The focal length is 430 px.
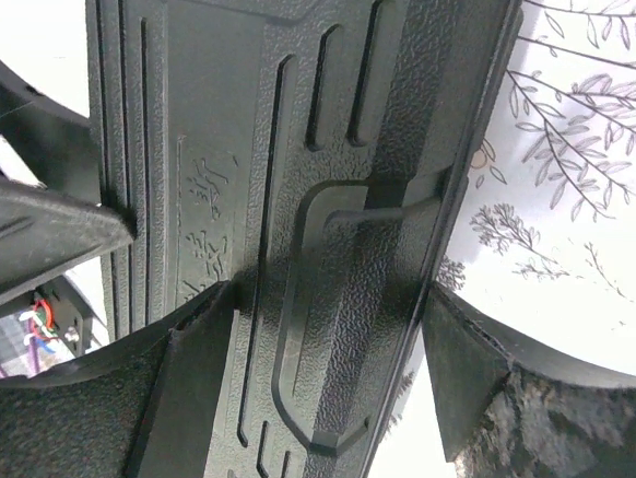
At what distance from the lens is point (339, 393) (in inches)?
4.61

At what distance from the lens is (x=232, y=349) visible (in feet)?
0.285

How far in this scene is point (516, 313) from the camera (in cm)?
12.7

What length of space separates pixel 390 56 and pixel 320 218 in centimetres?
4.3

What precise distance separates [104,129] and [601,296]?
17.6 centimetres

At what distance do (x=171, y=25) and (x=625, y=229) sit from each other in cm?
13.8

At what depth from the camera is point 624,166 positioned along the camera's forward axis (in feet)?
0.325

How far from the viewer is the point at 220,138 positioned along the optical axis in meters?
0.129

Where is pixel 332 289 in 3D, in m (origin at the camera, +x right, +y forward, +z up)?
(0.004, 0.114, -0.013)

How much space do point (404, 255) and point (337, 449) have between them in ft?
0.225

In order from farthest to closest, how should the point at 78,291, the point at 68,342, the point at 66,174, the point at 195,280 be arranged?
the point at 68,342
the point at 78,291
the point at 66,174
the point at 195,280

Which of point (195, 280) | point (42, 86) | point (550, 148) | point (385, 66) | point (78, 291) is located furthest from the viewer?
point (78, 291)

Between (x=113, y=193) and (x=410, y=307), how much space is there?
12.9cm

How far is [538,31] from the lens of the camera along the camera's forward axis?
102mm

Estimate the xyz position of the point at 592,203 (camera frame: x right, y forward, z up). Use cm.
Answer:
(7.0, 10.6, 0.9)

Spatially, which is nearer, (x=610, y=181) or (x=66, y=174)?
(x=610, y=181)

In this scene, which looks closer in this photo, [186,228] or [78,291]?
[186,228]

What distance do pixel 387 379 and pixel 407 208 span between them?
0.043m

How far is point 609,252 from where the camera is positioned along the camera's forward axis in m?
0.107

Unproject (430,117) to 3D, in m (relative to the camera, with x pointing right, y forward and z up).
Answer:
(0.023, 0.085, 0.024)

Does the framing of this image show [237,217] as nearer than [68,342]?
Yes

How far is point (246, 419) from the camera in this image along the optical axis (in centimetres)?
8.4

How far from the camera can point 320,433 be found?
0.130 meters
